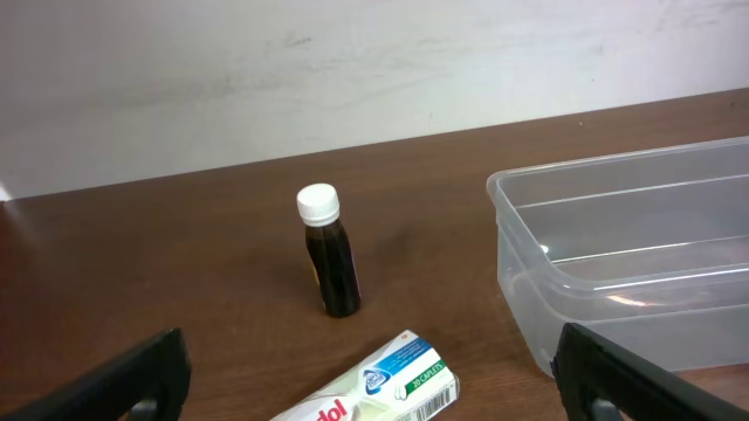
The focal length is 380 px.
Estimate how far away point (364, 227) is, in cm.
42.9
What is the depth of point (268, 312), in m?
0.34
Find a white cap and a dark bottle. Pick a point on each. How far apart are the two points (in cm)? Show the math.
White cap: at (318, 205), depth ≈ 27.2 cm
Dark bottle: at (329, 247), depth ≈ 28.8 cm
Gap across the image ≈ 3.2 cm
Depth gap = 28.8 - 27.2 = 1.6 cm
Distance = √(gap across the image² + depth gap²) = √(3.2² + 1.6²) = 3.6 cm
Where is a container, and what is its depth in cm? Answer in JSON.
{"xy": [623, 226], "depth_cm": 32.6}
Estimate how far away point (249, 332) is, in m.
0.32
